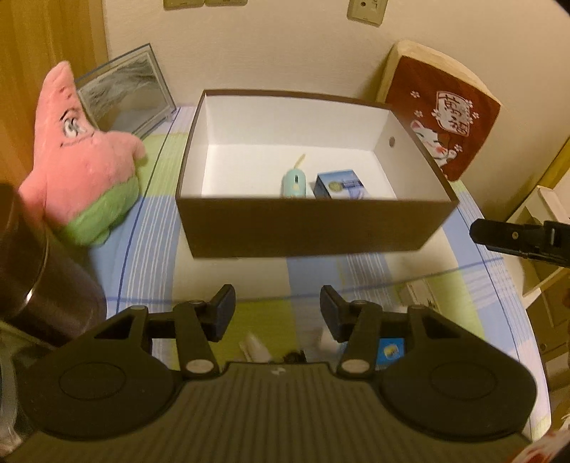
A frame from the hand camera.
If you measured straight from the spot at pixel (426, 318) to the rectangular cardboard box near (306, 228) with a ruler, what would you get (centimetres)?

21.7

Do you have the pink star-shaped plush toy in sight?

Yes

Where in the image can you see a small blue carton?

(340, 187)

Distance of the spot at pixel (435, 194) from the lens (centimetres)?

33.4

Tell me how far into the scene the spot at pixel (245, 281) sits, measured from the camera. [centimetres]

32.6

